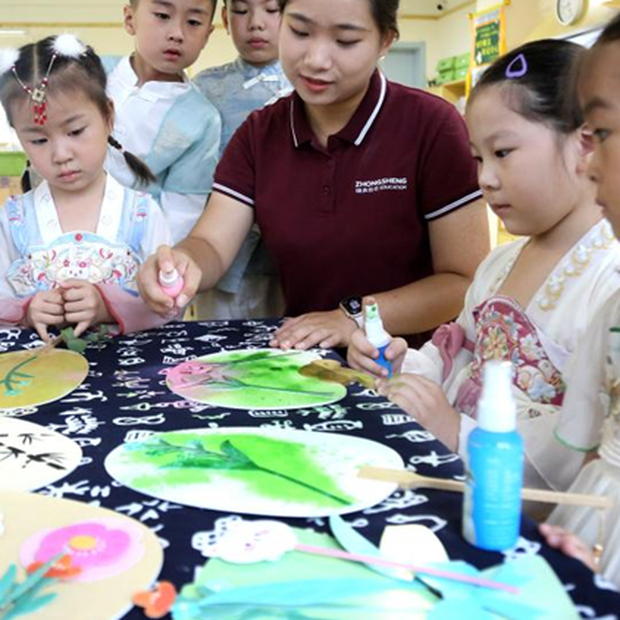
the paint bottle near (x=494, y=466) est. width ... 4 centimeters.
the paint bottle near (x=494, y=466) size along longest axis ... 13 centimeters.
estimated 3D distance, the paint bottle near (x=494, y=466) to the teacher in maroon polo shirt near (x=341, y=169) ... 84 centimeters.
